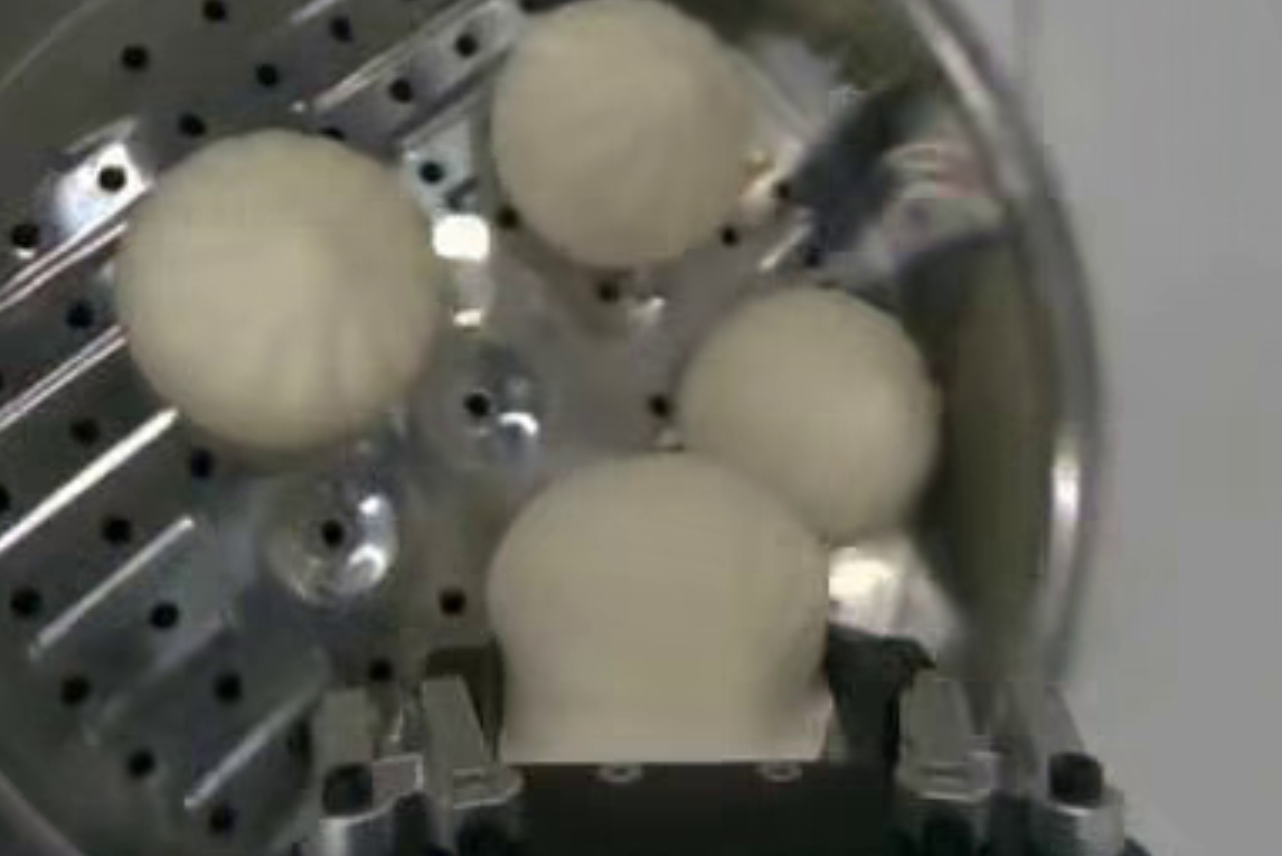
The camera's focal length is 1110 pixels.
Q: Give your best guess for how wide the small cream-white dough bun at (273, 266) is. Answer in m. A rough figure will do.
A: The span of the small cream-white dough bun at (273, 266) from edge to edge is 0.07 m.
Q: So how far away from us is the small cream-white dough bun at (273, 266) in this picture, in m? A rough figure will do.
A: Measured from the camera, the small cream-white dough bun at (273, 266) is 0.24 m away.
